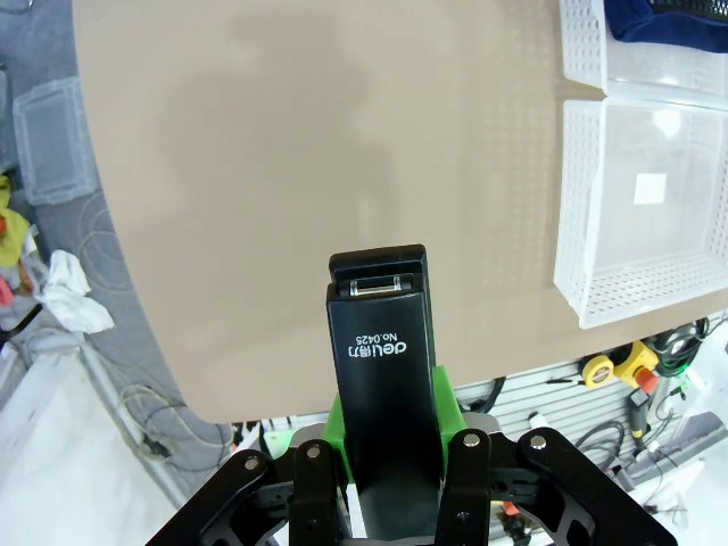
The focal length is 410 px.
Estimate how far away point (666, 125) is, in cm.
34.4
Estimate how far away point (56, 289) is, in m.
1.18
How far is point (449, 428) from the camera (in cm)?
11.2
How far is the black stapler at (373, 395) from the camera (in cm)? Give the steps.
Physical span ≈ 2.7 cm
Endpoints: (337, 399), (435, 389)
Apparent span = sqrt((435 - 337)^2 + (399 - 389)^2) = 99 px
Distance from the camera = focal length * physical span / apparent span = 410 * 2.7 / 99 = 11.2 cm
